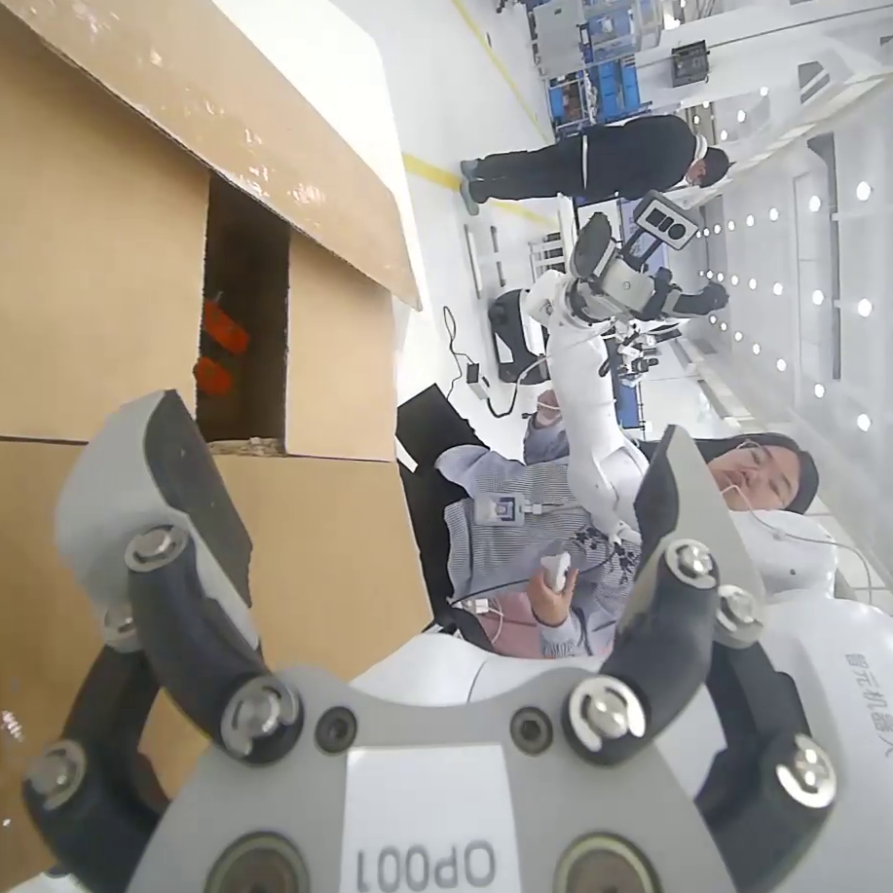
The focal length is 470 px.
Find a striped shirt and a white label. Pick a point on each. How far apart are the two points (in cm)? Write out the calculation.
Striped shirt: at (489, 561), depth ~ 104.8 cm
White label: at (427, 850), depth ~ 4.8 cm
Gap across the image ~ 31.9 cm
Depth gap = 104.8 - 4.8 = 100.0 cm
Distance = sqrt(gap across the image**2 + depth gap**2) = sqrt(31.9**2 + 100.0**2) = 105.0 cm
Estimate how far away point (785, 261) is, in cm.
688.2
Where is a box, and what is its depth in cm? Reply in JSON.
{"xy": [77, 157], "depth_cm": 16.3}
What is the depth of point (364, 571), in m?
0.288
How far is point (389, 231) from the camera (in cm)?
37.9
